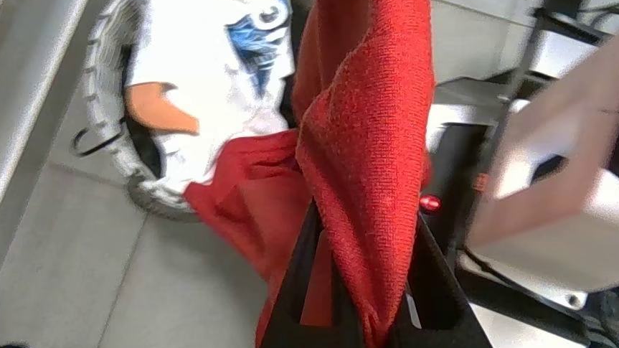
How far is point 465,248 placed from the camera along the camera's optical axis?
19.34 inches

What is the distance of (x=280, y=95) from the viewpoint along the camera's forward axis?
67.4 centimetres

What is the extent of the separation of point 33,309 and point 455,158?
0.86 meters

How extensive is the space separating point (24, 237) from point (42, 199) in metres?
0.09

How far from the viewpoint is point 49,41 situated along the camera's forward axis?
0.92 meters

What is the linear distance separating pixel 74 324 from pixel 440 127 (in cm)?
79.7

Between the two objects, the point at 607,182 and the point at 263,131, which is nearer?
the point at 607,182

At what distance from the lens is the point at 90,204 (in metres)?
0.97

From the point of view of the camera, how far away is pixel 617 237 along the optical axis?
284 millimetres

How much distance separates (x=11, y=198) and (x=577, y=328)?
0.98 meters

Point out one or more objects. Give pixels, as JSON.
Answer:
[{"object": "garment", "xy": [369, 87]}]

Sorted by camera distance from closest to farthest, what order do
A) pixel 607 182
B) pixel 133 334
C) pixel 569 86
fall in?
pixel 607 182 < pixel 569 86 < pixel 133 334

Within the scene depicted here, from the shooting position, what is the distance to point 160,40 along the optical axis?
0.67m

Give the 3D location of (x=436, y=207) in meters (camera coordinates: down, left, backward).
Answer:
(0.052, -0.193, -0.703)

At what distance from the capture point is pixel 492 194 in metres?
0.47

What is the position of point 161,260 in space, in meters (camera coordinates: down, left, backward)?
(0.177, 0.304, -0.949)

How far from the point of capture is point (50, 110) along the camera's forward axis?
964mm
